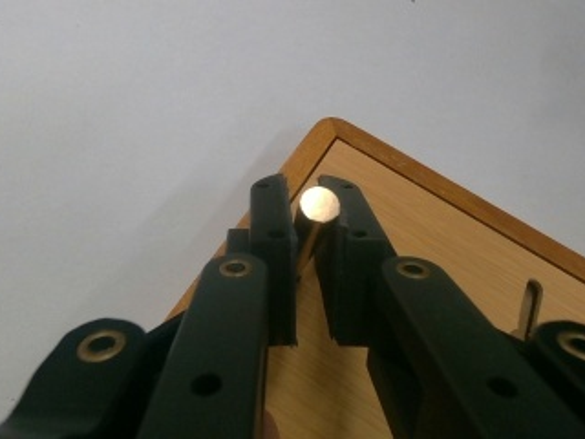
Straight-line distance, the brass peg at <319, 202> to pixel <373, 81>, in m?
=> 0.115 meters
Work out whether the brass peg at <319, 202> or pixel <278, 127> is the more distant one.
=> Pixel <278, 127>
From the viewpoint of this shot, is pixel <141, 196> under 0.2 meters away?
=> Yep
